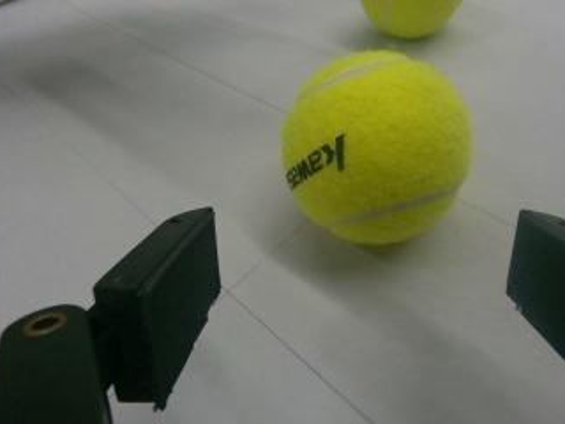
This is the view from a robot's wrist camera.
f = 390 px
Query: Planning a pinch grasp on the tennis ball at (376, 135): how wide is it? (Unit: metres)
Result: 0.060 m
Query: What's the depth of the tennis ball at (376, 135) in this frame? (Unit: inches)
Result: 4.3 in
